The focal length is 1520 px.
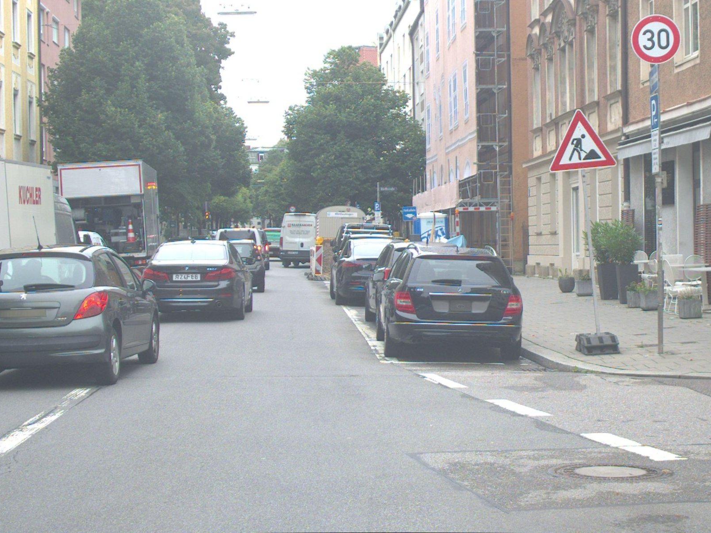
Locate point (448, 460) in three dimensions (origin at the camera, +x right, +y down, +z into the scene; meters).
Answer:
(0.63, 1.31, 10.37)

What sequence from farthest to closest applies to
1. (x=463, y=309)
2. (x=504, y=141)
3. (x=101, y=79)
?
(x=101, y=79)
(x=504, y=141)
(x=463, y=309)

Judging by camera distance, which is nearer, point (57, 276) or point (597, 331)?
point (57, 276)

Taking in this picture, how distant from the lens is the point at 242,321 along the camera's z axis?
26573 millimetres

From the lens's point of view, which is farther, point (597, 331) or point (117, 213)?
point (117, 213)

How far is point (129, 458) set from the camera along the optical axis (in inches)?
427

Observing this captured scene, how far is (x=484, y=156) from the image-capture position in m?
55.6

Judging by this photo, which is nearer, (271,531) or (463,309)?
(271,531)

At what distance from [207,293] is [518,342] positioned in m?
8.97

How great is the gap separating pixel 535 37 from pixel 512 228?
269 inches

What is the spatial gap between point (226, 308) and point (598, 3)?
58.8 feet

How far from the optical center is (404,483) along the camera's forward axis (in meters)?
9.49

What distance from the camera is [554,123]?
162 ft

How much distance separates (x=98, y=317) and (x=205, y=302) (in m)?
10.9

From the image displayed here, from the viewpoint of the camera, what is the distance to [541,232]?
54276 mm

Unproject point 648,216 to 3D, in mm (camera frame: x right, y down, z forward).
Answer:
(6601, -1110, 34266)

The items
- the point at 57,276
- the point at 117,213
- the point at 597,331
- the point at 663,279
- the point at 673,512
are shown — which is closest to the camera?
the point at 673,512

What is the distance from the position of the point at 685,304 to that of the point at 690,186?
6674 millimetres

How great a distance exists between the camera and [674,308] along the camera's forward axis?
26609 millimetres

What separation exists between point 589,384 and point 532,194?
38468mm

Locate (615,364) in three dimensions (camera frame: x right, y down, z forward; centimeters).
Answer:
(307, 115, 1791)

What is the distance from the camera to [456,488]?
9.24 metres

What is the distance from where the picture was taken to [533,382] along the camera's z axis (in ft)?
53.5
